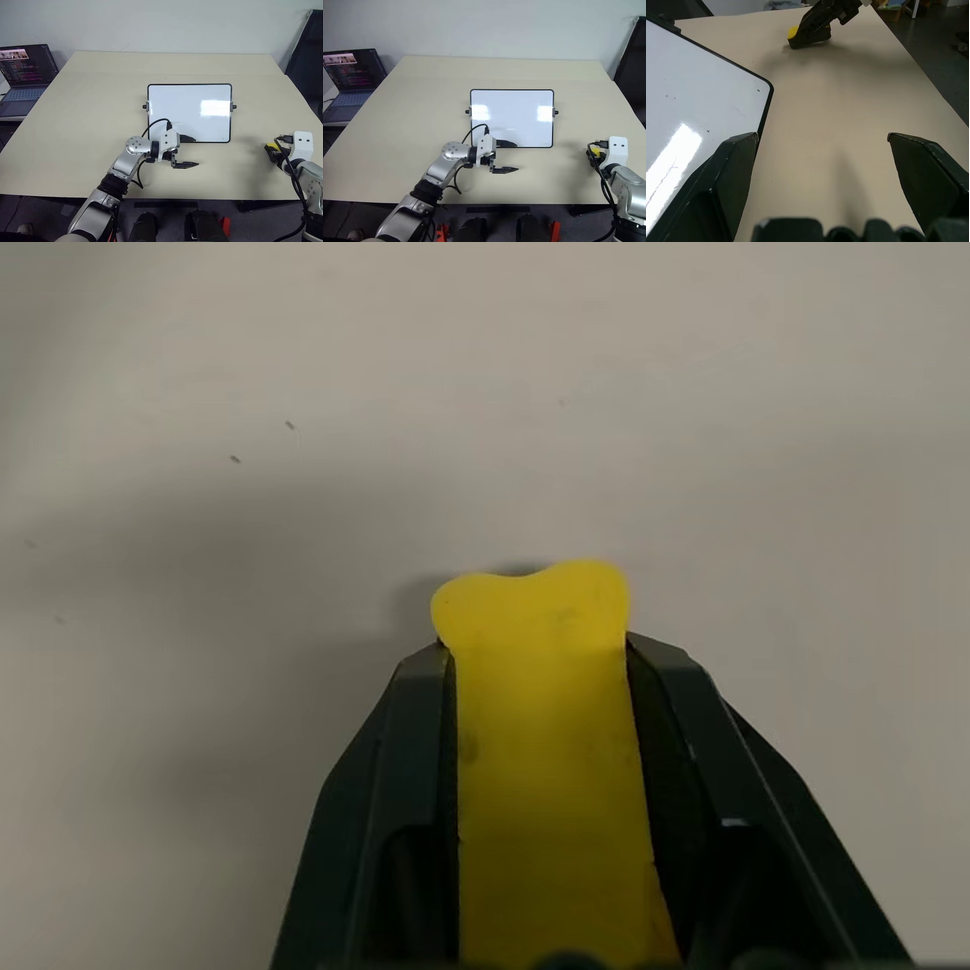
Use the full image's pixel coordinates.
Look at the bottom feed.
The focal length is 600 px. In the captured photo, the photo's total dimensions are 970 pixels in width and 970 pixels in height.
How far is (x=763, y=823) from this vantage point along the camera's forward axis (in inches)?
2.39

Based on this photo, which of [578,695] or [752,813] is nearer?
[752,813]

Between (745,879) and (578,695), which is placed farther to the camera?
(578,695)

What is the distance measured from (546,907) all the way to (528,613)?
41 millimetres

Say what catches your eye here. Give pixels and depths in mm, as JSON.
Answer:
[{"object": "small yellow eraser", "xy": [530, 613], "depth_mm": 93}]

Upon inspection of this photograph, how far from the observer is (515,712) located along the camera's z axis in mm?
87

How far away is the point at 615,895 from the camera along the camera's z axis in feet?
0.245

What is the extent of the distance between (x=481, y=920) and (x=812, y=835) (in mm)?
40

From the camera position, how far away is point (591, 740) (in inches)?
3.32

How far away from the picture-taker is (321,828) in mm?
63

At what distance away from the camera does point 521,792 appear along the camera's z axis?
0.267ft

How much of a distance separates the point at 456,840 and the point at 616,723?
0.028 meters

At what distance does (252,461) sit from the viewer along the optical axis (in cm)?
12.5

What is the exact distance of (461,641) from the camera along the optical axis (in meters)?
0.092

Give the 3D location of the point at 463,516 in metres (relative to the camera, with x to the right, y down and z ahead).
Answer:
(-0.003, -0.018, 0.122)

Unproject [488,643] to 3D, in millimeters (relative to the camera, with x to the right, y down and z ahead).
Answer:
(2, 6, 91)
